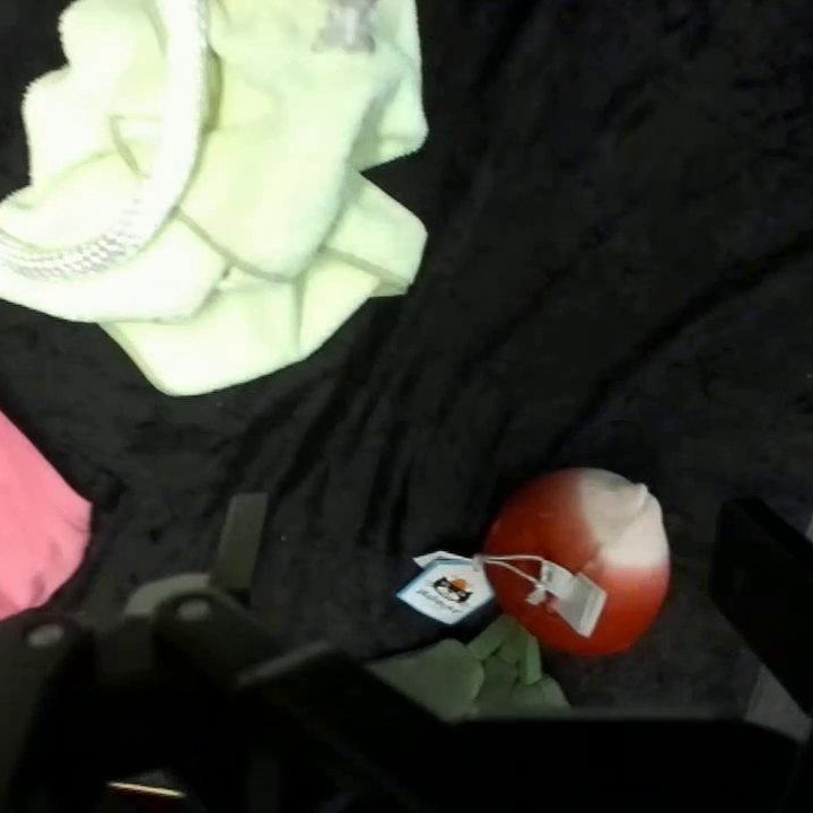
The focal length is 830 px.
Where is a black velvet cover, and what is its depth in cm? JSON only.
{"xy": [658, 184], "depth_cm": 35.9}
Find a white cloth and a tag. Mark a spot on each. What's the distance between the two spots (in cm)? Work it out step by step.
White cloth: pixel (287, 241), depth ≈ 31.1 cm
Tag: pixel (448, 591), depth ≈ 40.6 cm
Offset in the image plane ≈ 16.9 cm
Depth offset = 40.6 − 31.1 = 9.5 cm
Distance = √(offset in the image plane² + depth offset²) = √(16.9² + 9.5²) = 19.4 cm
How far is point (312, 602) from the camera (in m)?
0.412
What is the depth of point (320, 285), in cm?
35.0
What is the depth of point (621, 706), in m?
0.425
